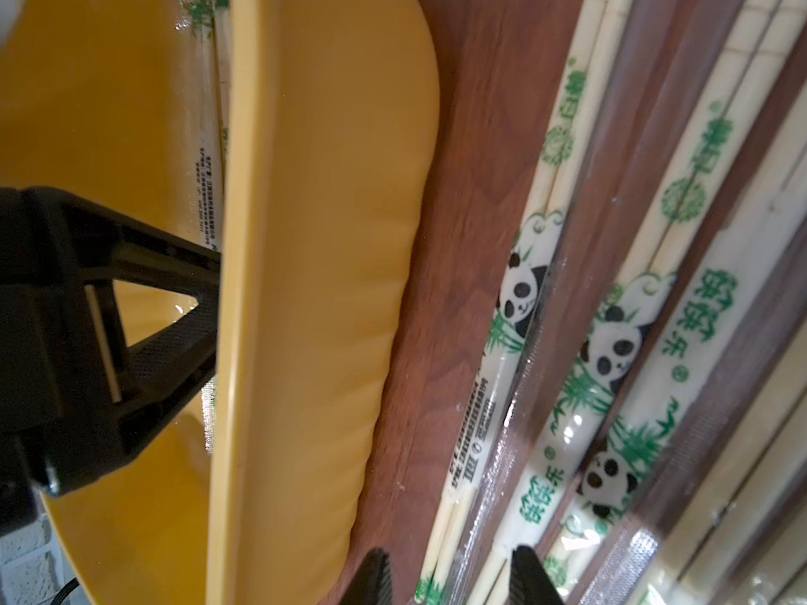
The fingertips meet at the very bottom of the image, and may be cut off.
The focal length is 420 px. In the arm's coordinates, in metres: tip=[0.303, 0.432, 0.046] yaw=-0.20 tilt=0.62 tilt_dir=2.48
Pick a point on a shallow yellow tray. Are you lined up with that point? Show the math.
Shallow yellow tray: pixel (164, 595)
Going straight down, the gripper lands at: (518, 512)
Error right in the image ≈ -0.138 m
Error up in the image ≈ -0.063 m
Image right, in the arm's axes = (cos(yaw), sin(yaw)) = (cos(-0.20), sin(-0.20)) = (0.980, -0.199)
Image up, in the arm's axes = (-sin(yaw), cos(yaw)) = (0.199, 0.980)
Move = error right × image right + error up × image up = -0.138 × (0.980, -0.199) + (-0.063) × (0.199, 0.980) = (-0.148, -0.034) m
New position = tip + move = (0.303, 0.432) + (-0.148, -0.034) = (0.155, 0.398) m
Distance to move = √((-0.148)² + (-0.034)²) = 0.152 m
Lined up (within 0.02 m)? 0.152 ≥ 0.02, so no
